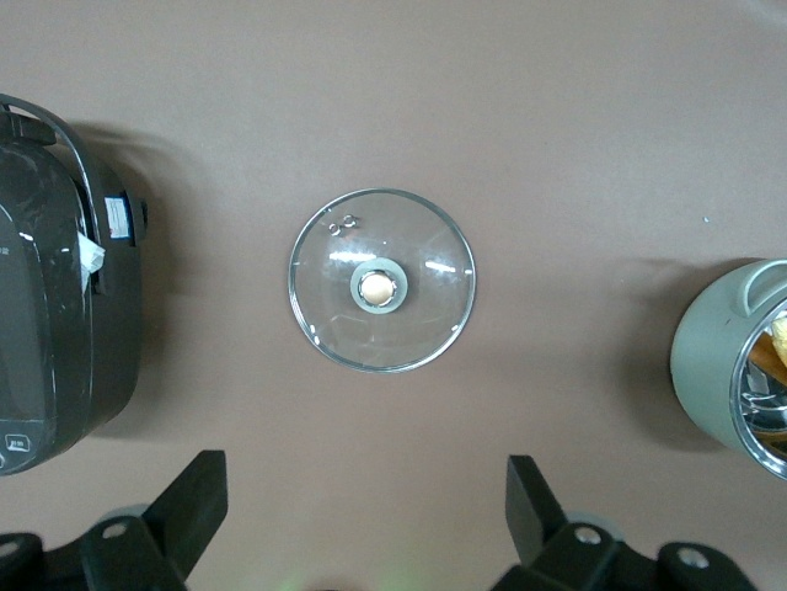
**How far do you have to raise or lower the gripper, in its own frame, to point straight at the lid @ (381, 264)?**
up by 7.0 cm

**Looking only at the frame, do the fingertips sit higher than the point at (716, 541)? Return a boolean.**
true

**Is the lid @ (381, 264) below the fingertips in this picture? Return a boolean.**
false

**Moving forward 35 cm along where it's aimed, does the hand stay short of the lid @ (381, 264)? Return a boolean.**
true

